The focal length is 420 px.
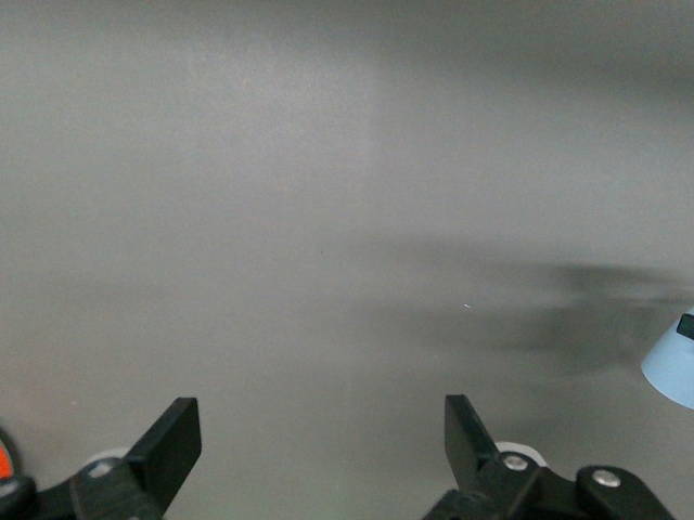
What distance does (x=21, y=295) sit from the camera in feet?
1.777

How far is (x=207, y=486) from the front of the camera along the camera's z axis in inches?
23.94

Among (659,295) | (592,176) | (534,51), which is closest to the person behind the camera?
(534,51)

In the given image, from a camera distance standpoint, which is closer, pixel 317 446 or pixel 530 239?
pixel 530 239

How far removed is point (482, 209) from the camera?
49.6cm

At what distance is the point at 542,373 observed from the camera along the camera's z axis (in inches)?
21.48

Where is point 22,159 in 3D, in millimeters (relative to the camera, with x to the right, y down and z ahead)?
(-392, -125, 497)

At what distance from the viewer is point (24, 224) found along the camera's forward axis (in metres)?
0.518

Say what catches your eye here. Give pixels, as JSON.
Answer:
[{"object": "cup", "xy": [671, 372]}]

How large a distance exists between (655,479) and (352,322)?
48.0 centimetres

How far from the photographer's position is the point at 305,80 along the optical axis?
466mm

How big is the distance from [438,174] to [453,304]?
0.162 meters

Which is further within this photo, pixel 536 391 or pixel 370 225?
pixel 536 391

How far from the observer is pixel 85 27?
0.459 meters

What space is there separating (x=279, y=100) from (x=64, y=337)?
0.421 m

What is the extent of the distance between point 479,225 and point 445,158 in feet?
0.296

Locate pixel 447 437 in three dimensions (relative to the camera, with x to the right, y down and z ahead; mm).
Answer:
(35, 62, 150)

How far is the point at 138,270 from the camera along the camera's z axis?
1.731 feet
